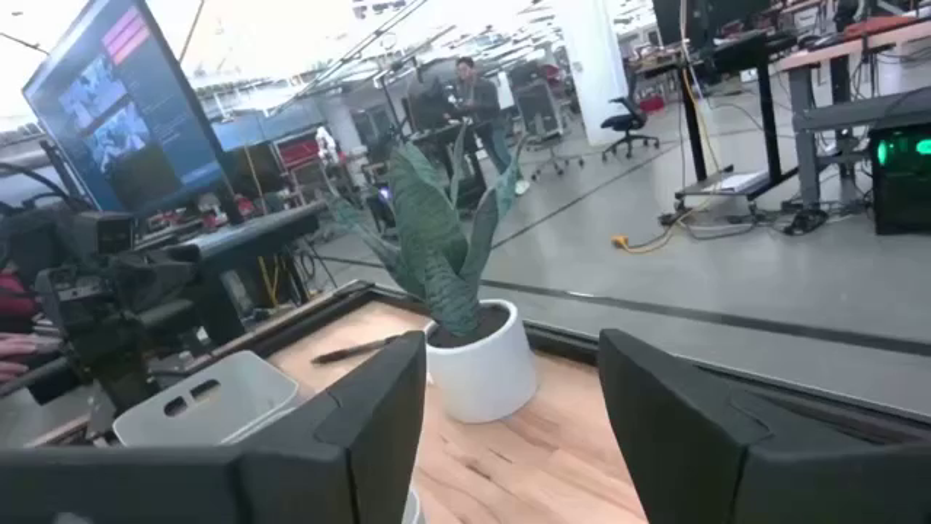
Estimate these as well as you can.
The gripper's remaining advance to be level with the plant seen at (434, 262) is 10 inches.
Relative to the gripper, the plant seen at (434, 262) is on the left.
